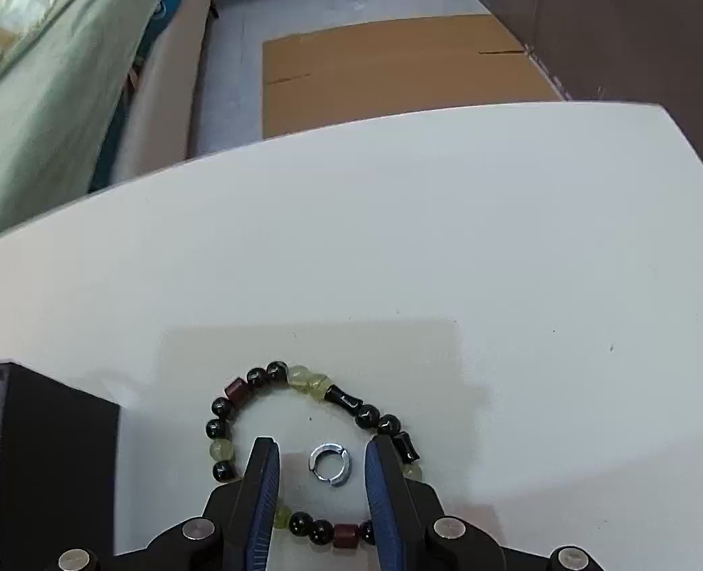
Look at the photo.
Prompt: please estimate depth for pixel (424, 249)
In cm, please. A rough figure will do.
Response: 15

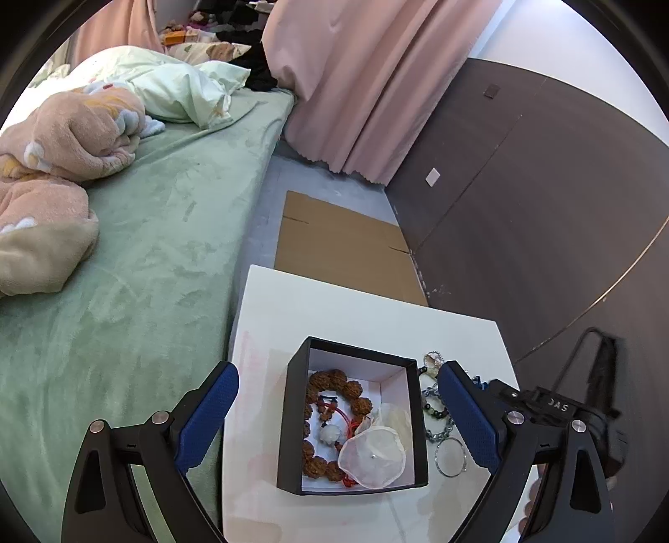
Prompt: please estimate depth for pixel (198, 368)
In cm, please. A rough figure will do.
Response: 19

